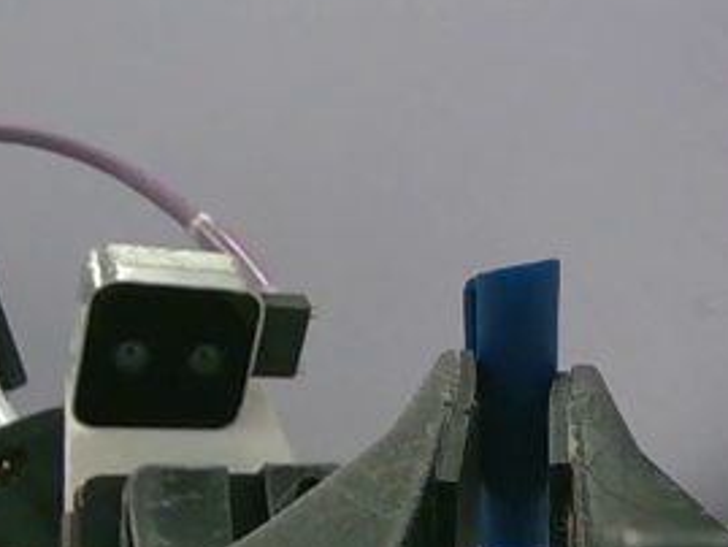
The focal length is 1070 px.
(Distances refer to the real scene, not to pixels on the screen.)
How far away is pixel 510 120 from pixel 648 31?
0.120 metres

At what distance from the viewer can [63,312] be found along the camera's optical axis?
76.5 centimetres

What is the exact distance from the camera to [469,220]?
0.764 m

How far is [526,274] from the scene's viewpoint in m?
0.142

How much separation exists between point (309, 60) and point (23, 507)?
47.4 centimetres

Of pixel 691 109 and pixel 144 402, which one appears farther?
pixel 691 109

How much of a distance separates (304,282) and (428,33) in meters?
0.195

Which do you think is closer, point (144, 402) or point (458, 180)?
point (144, 402)

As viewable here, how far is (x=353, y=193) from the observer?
0.760m

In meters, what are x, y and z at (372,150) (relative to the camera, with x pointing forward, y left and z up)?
(0.755, -0.008, 0.086)

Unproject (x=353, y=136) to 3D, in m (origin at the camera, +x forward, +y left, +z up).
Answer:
(0.753, 0.005, 0.095)

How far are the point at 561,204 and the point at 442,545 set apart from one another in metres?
0.682

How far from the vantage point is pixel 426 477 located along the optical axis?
0.099 m

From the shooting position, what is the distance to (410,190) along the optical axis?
76.0 cm

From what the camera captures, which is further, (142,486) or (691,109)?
(691,109)

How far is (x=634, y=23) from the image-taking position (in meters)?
0.741

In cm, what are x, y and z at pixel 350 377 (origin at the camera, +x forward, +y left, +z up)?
(78.3, 0.7, -7.5)

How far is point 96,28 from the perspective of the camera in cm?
73.9

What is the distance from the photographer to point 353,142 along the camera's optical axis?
0.753 meters

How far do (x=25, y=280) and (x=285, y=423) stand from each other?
0.198 metres

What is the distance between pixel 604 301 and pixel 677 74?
0.576 feet
